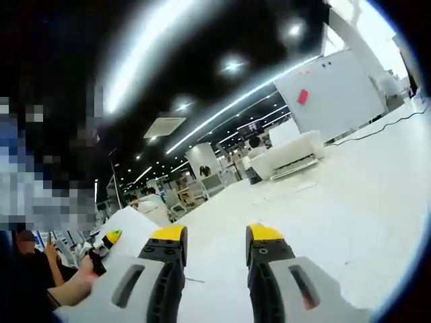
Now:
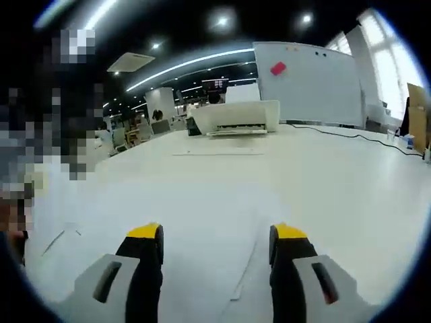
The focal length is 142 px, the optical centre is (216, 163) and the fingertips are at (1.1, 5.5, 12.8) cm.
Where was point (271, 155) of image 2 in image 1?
[330, 179]
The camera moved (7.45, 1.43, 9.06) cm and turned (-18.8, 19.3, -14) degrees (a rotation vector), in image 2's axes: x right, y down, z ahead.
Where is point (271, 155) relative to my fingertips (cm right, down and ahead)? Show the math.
Same point in image 1: (330, 179)
Lens distortion: too large to triangulate
Estimated depth ≈ 33.5 cm
Right of the camera ≈ 13.6 cm
Down from the camera ≈ -2.0 cm
Offset = (right, down, depth) − fingertips = (13.6, -2.0, 33.5) − (1.1, 5.5, 12.8) = (12.5, -7.5, 20.7) cm
Between the fingers? no
